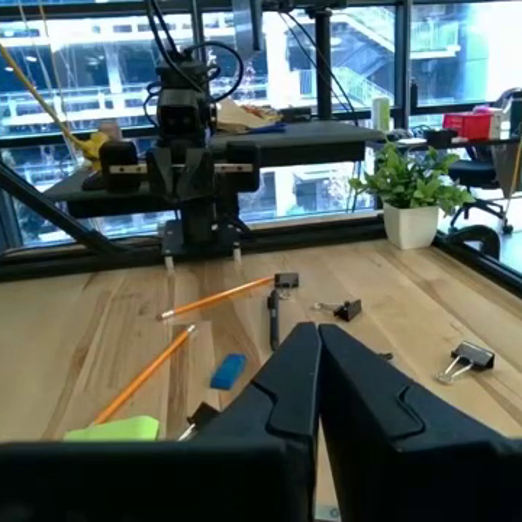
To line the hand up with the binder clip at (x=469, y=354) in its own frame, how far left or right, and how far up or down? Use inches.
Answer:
Go 6.6 in to the right and 7.1 in down.
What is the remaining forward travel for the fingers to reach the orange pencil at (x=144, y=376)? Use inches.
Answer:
Something like 11.1 in.
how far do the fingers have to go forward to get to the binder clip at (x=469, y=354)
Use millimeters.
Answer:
Around 286 mm forward.
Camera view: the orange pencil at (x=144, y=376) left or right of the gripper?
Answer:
The answer is left.
